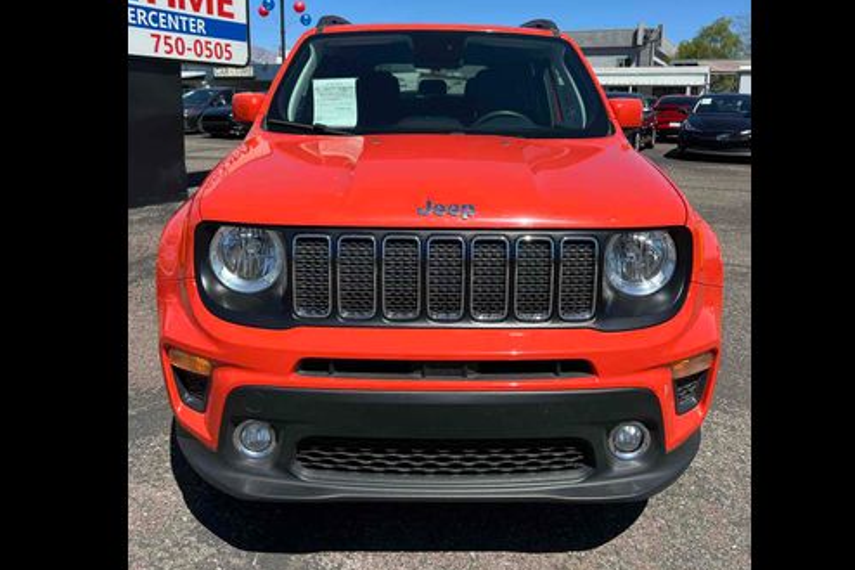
In this image, the depth of the grille surround located at (284, 293) is roughly 2.2 m.
Seen from the camera, the surface at (300, 489) lies at a depth of 2.1 m.
The surface at (300, 489) and the headlight lens located at (246, 257) sit about 0.7 m from each other.
The photo places the orange jeep renegade suv located at (438, 283) at a depth of 2.1 m.
The Euclidean distance from the surface at (464, 382) to the orange jeep renegade suv located at (438, 283) measures 0.3 m.
